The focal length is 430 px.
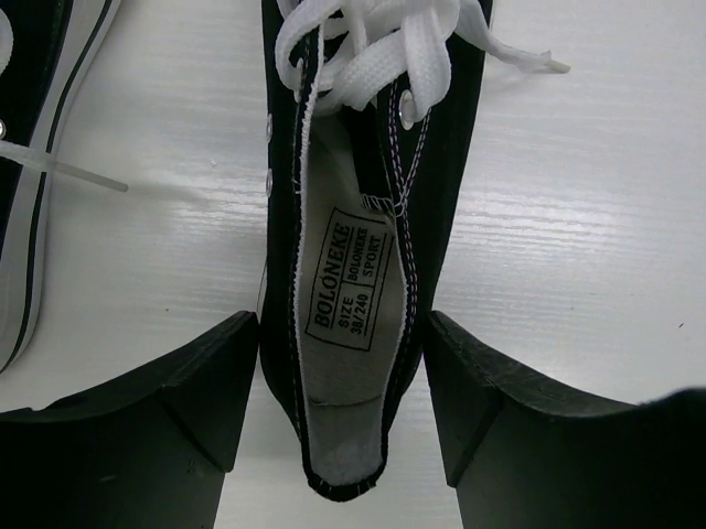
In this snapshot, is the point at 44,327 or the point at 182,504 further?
the point at 44,327

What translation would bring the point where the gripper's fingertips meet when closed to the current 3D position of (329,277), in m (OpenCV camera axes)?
(-0.004, -0.014, 0.015)

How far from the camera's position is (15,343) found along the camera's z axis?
0.160m

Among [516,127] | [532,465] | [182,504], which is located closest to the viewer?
[532,465]

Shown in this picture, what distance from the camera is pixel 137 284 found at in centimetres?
17.4

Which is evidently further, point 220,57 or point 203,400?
point 220,57

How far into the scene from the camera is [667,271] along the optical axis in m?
0.196

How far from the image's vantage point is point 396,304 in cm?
16.4

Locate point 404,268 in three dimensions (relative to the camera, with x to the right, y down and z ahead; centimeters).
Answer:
(1.4, -0.1, 12.2)

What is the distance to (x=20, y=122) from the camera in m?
0.136

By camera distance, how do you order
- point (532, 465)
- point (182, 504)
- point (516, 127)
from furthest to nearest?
point (516, 127) → point (182, 504) → point (532, 465)

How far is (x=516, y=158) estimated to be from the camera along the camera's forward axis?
0.185 meters

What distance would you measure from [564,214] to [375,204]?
0.312ft

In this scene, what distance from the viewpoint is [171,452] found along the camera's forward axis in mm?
82

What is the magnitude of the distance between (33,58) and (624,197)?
231mm

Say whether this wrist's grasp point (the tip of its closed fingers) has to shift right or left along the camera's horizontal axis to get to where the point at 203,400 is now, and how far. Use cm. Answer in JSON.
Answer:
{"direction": "left", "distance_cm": 2.9}

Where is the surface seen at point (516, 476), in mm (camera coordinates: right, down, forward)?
(25, 32, 66)

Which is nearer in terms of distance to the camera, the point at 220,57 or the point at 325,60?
the point at 325,60

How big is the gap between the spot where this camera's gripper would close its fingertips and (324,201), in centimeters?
4.4

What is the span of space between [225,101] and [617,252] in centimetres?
18.2

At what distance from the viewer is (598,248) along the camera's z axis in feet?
0.630

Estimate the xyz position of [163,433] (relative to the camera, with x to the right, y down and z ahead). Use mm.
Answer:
(-36, 30, 79)

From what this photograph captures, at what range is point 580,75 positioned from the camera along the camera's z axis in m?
0.185

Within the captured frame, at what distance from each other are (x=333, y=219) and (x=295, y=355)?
63 mm

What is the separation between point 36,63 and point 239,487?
17.4 centimetres

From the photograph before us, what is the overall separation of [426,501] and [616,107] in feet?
0.639

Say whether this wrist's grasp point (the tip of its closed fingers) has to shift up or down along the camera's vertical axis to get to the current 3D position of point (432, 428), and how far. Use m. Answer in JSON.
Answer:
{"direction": "down", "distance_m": 0.054}
